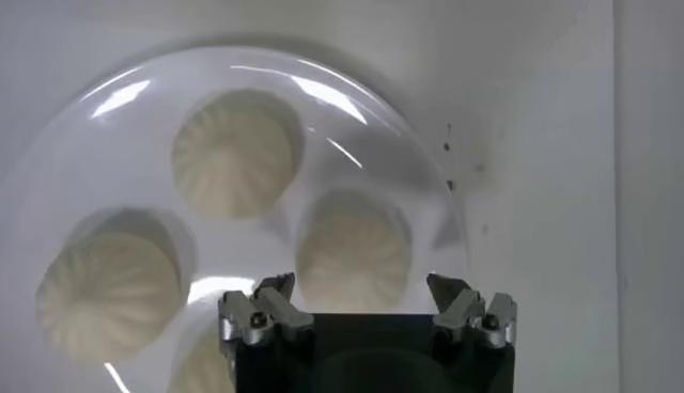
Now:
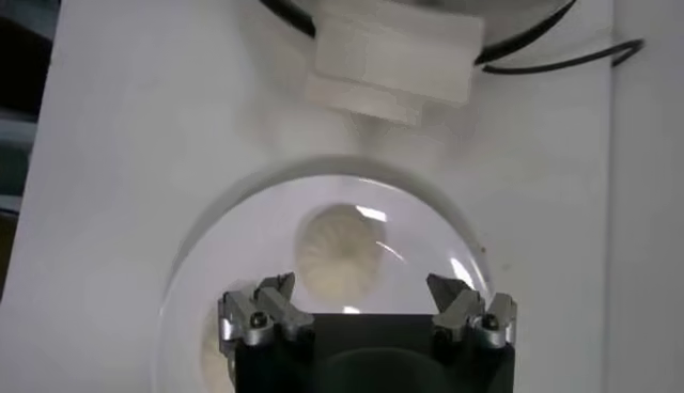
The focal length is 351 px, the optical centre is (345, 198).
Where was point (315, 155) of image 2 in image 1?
[196, 35]
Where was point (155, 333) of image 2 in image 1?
out of view
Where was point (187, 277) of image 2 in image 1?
[16, 202]
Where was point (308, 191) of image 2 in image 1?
[178, 76]
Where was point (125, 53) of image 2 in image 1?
out of view
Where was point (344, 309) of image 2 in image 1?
[249, 236]
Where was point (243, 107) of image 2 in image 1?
out of view
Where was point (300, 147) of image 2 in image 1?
[174, 27]
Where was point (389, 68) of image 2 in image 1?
out of view
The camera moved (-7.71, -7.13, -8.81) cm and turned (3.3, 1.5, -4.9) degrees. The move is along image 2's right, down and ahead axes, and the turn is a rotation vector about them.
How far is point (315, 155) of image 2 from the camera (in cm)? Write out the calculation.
In image 1: (196, 35)
Lens distortion: small
With the camera's turn undone = (196, 35) rotated by (-3.3, -1.5, 4.9) degrees = (203, 45)
Disparity in x = 203 − 315 = -112 px
Pixels from centre = 203 − 345 = -142 px
Depth = (focal length × move right − pixels from centre × move ahead) / disparity = (351 × (-7.71) − (-142) × (-8.81)) / (-112) = (-2706.21 − 1251.02) / (-112) = -3957.23 / (-112) = 35.3 cm
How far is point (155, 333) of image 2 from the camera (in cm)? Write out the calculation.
In image 1: out of view, so can't triangulate
Estimated depth ≈ 31.0 cm
